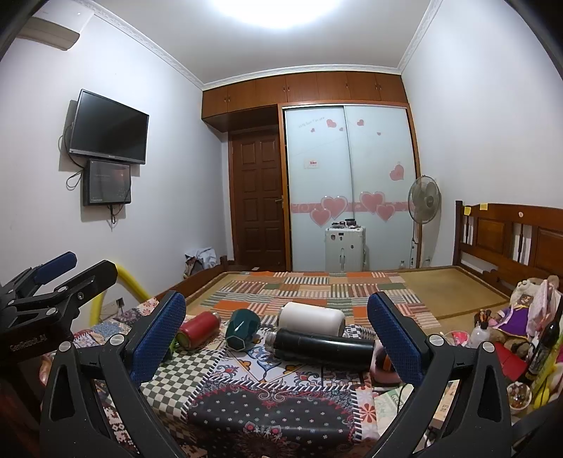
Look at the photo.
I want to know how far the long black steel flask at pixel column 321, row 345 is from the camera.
Approx. 34.4 cm.
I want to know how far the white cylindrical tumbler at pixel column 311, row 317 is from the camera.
Approx. 42.0 cm.
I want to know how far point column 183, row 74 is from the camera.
Approx. 181.3 cm.
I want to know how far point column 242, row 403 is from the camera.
Approx. 26.2 cm.
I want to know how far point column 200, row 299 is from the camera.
Approx. 114.3 cm.
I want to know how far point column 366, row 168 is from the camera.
Approx. 211.6 cm.
